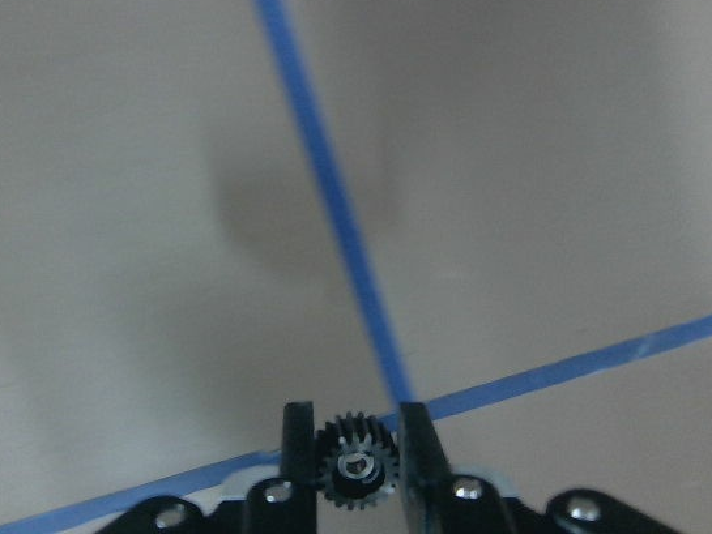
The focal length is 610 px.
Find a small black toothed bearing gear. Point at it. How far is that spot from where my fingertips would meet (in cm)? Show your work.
Where the fingertips would meet: at (354, 440), depth ≈ 16.0 cm
Small black toothed bearing gear: at (354, 445), depth ≈ 14.3 cm
Forward = object depth - fingertip depth = 14.3 - 16.0 = -1.7 cm
Right of the fingertips ≈ -0.1 cm
Down from the fingertips ≈ -0.5 cm
Total distance = √(forward² + right² + down²) = √((-1.7)² + (-0.1)² + (-0.5)²) = 1.8 cm
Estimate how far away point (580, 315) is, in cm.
23.8
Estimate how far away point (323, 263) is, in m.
0.225
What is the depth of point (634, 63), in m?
0.220
